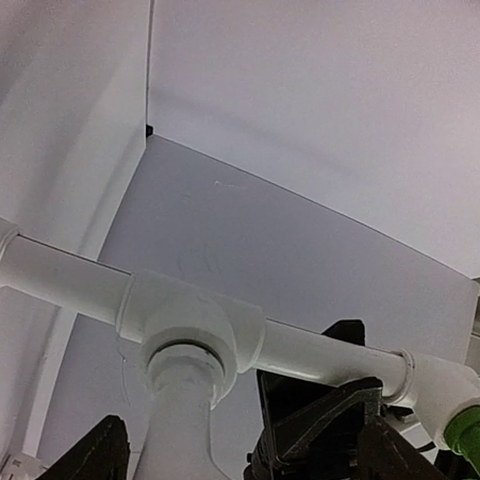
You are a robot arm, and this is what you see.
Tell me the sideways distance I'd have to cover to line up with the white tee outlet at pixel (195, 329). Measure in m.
Left 0.019 metres
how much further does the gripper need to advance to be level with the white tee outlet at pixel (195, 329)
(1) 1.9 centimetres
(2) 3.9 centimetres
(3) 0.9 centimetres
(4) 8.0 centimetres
2
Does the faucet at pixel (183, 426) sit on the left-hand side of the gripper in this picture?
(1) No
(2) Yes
2
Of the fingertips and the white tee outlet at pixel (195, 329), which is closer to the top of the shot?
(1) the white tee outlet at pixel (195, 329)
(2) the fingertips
1
